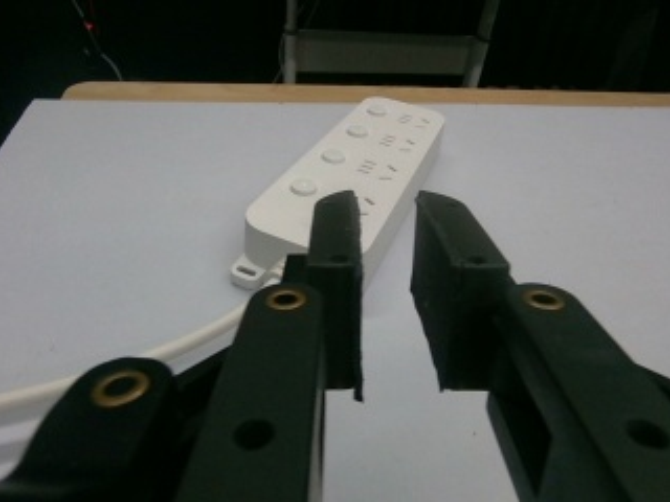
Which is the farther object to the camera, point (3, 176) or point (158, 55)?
point (158, 55)

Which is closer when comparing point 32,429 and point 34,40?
point 32,429

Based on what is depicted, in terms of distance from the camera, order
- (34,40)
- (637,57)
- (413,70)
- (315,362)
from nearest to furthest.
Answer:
(315,362)
(34,40)
(637,57)
(413,70)

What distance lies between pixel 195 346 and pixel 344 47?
5.865ft

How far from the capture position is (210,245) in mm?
254

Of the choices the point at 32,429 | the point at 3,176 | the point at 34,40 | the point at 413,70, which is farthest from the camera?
the point at 413,70

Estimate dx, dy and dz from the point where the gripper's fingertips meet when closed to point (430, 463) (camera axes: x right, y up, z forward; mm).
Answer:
(20, -72, 54)

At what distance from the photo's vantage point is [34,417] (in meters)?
0.167

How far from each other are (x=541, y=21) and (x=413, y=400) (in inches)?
94.42

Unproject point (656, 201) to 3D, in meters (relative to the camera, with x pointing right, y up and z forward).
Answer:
(0.254, 0.039, 0.347)

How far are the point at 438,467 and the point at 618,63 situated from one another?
1698 mm

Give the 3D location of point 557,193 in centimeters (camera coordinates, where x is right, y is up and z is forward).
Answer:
(17.1, 4.4, 34.0)

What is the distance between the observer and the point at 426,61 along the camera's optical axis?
1.874 metres

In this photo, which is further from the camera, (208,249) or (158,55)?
(158,55)

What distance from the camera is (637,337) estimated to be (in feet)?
0.745

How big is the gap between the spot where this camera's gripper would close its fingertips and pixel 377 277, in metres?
0.134

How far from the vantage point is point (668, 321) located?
0.240m

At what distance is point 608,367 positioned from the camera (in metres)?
0.060

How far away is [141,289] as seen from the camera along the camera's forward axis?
0.733 feet

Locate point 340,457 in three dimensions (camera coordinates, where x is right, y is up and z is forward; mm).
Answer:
(2, -75, 165)

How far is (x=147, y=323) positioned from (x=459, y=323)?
16.6 cm

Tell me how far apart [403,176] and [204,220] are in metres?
0.121

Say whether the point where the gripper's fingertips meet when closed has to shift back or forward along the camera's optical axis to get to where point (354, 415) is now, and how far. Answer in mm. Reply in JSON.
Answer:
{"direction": "forward", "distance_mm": 67}

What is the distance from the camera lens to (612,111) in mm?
499

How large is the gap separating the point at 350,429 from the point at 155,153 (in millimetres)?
245

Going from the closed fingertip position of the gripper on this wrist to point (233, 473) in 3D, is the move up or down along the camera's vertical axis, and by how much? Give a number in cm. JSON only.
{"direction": "down", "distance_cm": 1.7}

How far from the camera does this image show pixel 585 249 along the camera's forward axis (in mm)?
286
